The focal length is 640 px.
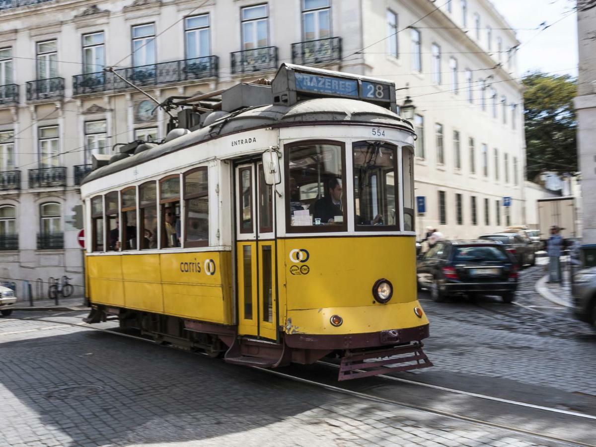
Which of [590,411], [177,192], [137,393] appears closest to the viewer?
[590,411]

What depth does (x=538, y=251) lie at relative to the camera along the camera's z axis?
112 feet

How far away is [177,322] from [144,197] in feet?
6.55

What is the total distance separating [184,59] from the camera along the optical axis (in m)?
25.3

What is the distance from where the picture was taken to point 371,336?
664 cm

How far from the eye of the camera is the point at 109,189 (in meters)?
11.3

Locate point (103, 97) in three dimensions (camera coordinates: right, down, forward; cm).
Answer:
(-824, -532, 2692)

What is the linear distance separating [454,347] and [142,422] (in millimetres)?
5148

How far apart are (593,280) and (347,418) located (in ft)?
18.8

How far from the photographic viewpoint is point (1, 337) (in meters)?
12.5

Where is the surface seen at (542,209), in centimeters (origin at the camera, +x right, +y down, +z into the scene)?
(1189, -69, 3095)

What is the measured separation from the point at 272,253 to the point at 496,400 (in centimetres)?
273

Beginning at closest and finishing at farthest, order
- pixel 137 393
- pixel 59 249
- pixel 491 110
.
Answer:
pixel 137 393 < pixel 59 249 < pixel 491 110

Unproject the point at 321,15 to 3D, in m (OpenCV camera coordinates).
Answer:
(0.86, -7.61, 23.31)

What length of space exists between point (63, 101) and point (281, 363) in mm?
24140

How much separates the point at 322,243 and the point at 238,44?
1931 centimetres

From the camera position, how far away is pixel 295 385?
708cm

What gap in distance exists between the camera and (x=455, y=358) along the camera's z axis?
8.48 metres

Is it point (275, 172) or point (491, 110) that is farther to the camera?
point (491, 110)

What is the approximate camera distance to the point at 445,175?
102 feet

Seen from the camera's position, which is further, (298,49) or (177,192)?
(298,49)

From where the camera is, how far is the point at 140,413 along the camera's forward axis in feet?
20.0

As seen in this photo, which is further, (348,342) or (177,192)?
(177,192)
